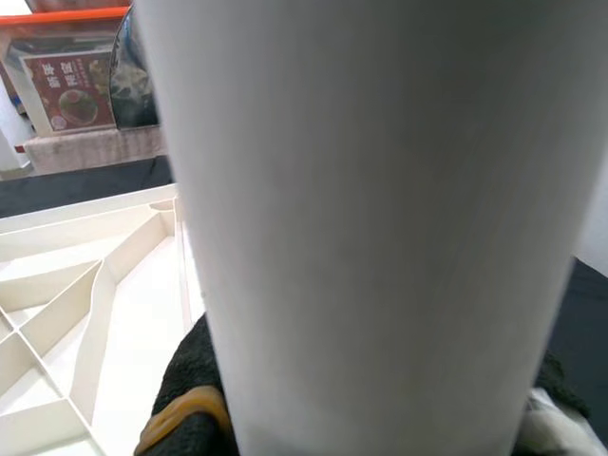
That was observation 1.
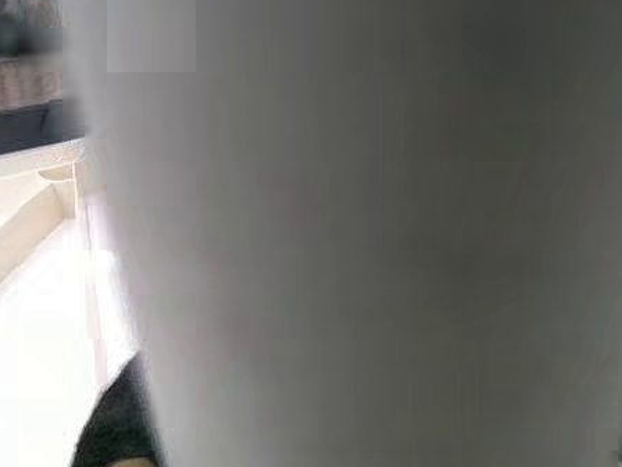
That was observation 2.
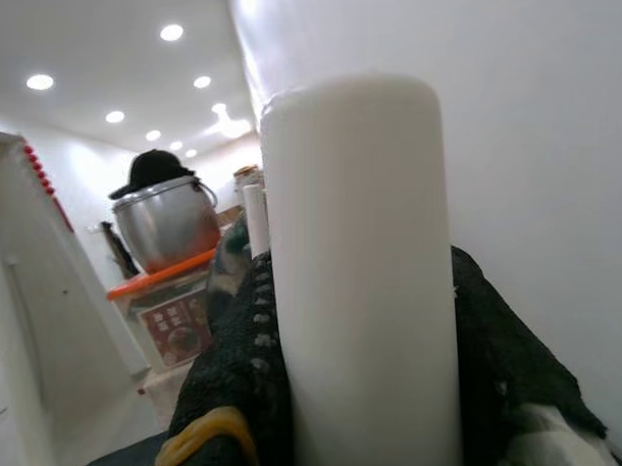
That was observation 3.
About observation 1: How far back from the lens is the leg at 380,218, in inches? 1.9 inches
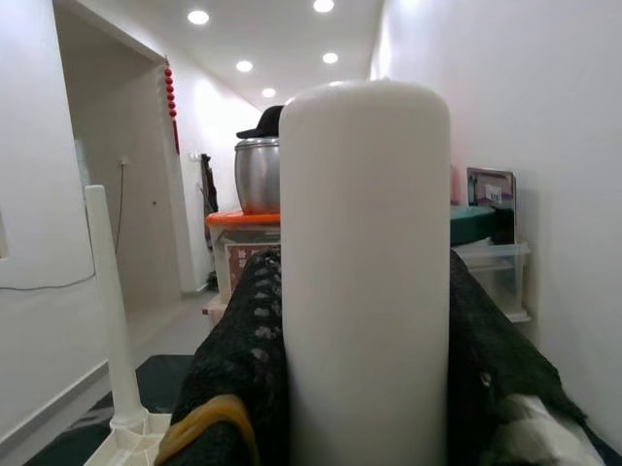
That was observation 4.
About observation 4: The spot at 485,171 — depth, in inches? 34.2 inches
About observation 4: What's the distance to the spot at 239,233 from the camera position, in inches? 45.4 inches
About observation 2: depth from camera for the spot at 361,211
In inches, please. 1.7 inches
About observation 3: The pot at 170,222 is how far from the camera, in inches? 45.2 inches
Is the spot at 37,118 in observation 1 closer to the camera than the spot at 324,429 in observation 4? no
